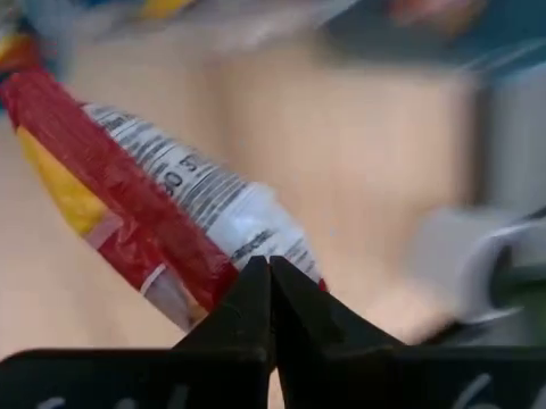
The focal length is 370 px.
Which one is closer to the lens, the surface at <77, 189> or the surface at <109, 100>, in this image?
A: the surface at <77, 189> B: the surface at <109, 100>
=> A
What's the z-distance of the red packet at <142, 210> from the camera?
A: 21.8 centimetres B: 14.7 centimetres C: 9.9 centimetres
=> C
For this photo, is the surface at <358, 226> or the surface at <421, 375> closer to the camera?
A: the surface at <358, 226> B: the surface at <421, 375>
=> B
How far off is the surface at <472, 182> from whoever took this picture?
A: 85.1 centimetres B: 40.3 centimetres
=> B
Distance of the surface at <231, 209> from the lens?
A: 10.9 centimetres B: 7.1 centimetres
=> A
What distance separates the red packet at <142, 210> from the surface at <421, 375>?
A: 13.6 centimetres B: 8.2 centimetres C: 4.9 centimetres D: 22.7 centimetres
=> B
